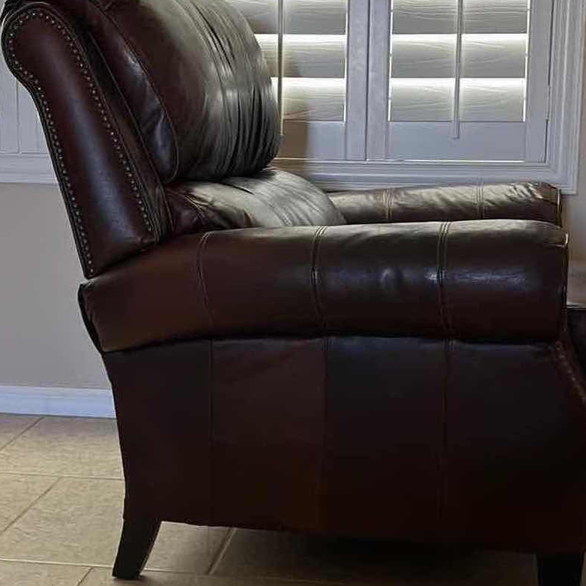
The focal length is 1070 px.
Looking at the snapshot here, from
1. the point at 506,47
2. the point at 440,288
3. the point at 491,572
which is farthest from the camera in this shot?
the point at 506,47

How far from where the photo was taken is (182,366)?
1782 mm

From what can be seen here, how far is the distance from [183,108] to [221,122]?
0.17 metres

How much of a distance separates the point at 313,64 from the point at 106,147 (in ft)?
3.84

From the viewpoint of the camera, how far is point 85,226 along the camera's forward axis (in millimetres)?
1788

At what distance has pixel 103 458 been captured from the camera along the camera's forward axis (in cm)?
263

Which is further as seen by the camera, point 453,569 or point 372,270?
point 453,569

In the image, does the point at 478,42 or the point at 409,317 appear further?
the point at 478,42

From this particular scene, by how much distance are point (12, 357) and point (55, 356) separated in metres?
0.13

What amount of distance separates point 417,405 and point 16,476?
1.19 meters

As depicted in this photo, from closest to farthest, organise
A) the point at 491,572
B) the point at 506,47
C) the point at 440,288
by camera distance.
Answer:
the point at 440,288 < the point at 491,572 < the point at 506,47

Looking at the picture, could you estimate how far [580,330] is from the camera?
1741mm

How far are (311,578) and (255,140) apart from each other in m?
0.92

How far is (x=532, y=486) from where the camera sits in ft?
5.44

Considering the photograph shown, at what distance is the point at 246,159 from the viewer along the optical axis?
222 centimetres

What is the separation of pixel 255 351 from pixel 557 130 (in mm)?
1342

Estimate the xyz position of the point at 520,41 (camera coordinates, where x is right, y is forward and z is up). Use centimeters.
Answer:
(58, 271, 64)

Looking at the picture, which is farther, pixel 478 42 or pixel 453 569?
pixel 478 42

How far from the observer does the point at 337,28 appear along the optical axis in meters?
2.77

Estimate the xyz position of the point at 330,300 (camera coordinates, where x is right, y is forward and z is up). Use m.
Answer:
(0.06, 1.66, -0.01)

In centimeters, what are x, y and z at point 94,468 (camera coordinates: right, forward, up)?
(-47, 255, -42)

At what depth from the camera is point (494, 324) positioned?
62.8 inches

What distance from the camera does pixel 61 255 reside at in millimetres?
2980
